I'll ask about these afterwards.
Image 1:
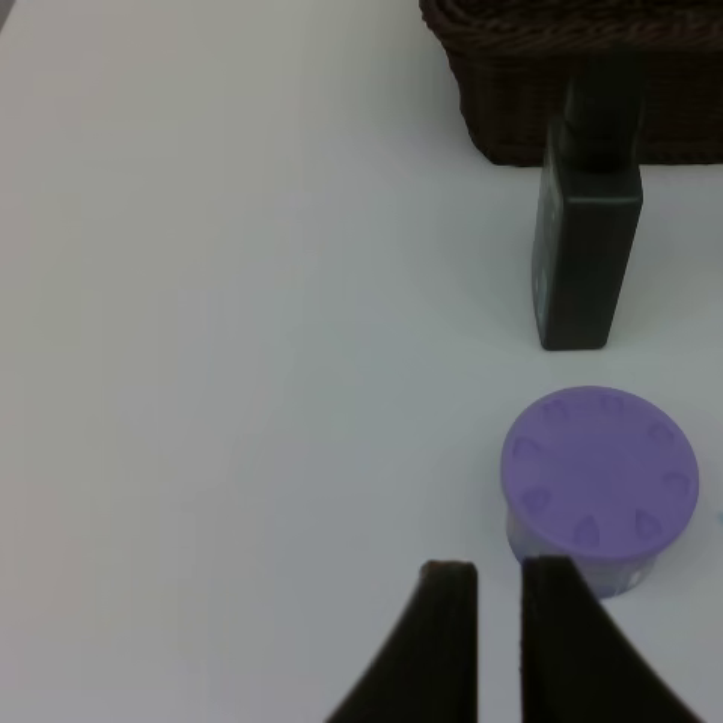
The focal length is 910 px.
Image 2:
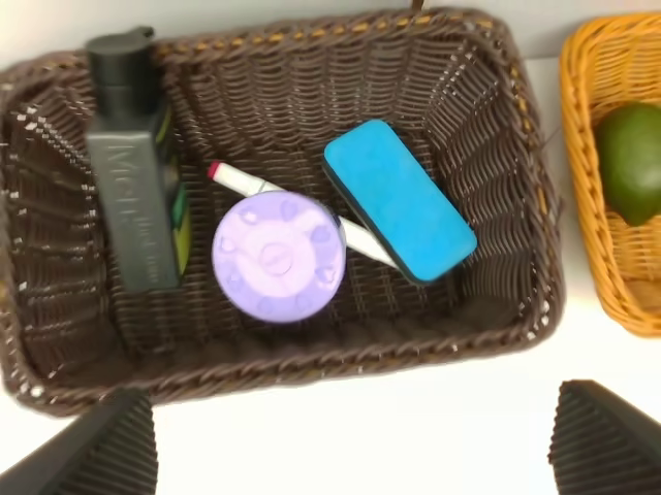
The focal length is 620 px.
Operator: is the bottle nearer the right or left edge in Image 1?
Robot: Right
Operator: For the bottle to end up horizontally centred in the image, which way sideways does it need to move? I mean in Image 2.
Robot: Right
